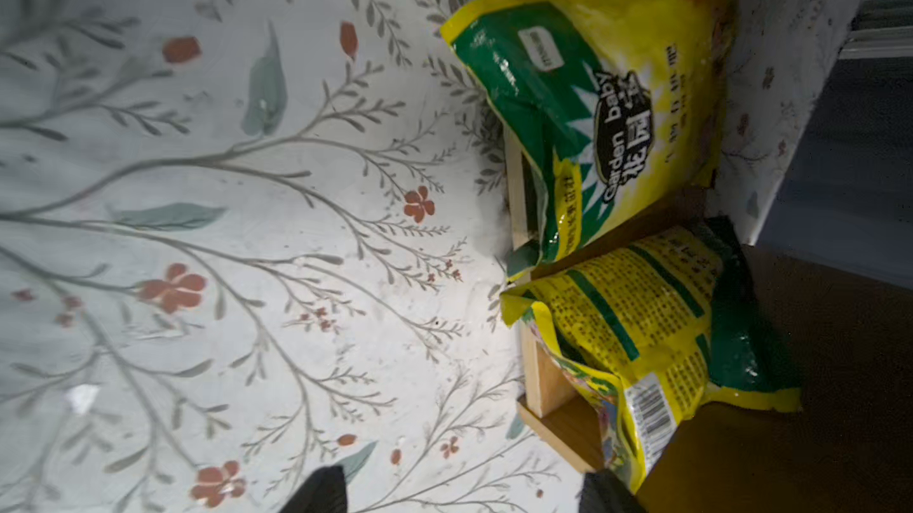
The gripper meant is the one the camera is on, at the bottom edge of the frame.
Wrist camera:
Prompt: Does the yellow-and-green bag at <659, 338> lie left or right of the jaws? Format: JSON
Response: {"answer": "right"}

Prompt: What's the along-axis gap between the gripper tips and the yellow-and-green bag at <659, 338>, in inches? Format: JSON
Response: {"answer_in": 3.5}

